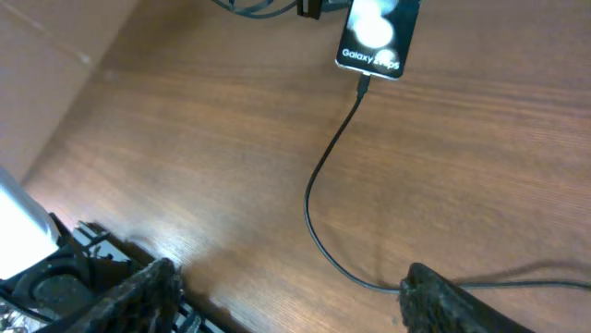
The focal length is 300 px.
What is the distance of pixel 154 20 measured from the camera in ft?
2.488

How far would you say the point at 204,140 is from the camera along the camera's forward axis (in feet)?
1.619

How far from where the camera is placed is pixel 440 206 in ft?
0.976

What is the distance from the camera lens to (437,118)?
33.4cm

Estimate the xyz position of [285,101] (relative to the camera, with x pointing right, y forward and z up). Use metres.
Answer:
(-0.011, 0.447, 0.096)

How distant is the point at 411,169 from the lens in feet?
1.067

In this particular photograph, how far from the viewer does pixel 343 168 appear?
361 millimetres

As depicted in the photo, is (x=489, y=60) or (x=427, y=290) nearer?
(x=427, y=290)

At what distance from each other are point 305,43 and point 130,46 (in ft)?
1.741

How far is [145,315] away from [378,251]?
0.268 m

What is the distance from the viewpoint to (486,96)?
32.0cm

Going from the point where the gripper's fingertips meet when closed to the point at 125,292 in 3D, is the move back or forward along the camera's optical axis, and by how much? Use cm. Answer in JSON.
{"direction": "back", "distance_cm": 2.6}

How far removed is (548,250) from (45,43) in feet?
3.277

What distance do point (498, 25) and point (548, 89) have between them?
10.2cm

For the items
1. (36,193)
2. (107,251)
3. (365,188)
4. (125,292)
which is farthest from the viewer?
(36,193)

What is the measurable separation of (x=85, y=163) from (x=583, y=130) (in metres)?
0.796

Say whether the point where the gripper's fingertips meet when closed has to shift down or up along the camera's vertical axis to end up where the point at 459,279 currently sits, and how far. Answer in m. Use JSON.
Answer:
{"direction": "down", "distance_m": 0.068}

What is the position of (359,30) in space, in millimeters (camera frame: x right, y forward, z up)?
(68, 305, 138)

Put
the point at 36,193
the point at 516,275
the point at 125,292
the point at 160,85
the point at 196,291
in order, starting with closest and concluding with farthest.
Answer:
the point at 125,292
the point at 516,275
the point at 196,291
the point at 160,85
the point at 36,193

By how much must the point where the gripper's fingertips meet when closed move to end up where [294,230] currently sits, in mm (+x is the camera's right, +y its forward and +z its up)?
(2, 263, -43)

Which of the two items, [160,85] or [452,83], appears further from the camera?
[160,85]

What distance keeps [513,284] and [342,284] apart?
0.150 metres

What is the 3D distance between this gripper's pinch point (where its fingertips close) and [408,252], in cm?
23.5

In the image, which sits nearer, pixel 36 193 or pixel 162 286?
pixel 162 286

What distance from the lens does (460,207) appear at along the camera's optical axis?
289 mm

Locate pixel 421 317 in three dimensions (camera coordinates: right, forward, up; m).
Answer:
(0.036, 0.083, -0.043)

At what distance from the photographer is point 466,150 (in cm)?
30.7
